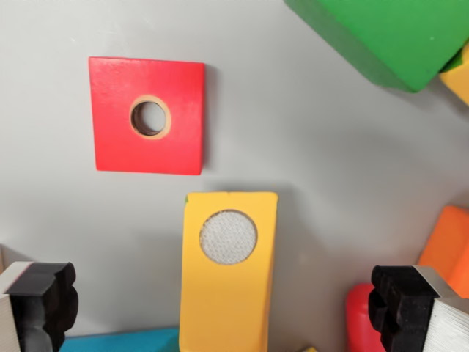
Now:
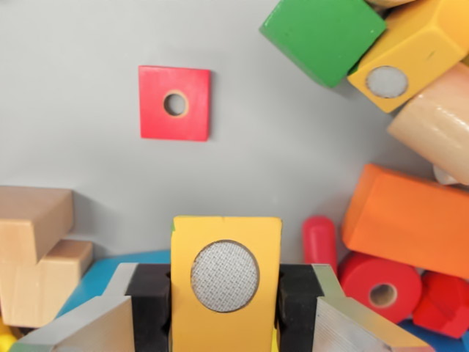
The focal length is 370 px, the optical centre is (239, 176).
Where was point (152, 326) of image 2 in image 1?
on the gripper
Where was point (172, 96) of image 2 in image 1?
[145, 105]
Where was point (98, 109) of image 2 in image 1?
[33, 125]
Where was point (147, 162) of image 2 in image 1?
[111, 203]
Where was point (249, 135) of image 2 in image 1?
[265, 164]
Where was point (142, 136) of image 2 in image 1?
[99, 169]
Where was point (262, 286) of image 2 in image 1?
moved
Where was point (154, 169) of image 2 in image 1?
[121, 213]
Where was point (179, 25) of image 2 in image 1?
out of view
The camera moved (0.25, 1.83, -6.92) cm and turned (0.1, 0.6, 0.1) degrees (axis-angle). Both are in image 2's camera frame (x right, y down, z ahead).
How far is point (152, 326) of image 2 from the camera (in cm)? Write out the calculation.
In image 1: it moves with the camera, so can't triangulate
Depth ≈ 9.5 cm
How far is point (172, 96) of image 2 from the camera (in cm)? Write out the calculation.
In image 1: (145, 105)
Lens distortion: small
Corrected for the turn = (145, 105) rotated by (-0.1, -0.6, -0.1) degrees = (141, 106)
Shift in x = 141 − 172 = -31 px
Pixels from centre = 141 − 239 = -98 px
Depth = (focal length × move right − pixels from centre × move ahead) ÷ shift = (370 × 0.25 − (-98) × (-6.92)) ÷ (-31) = (92.5 − 678.16) ÷ (-31) = -585.66 ÷ (-31) = 18.9 cm
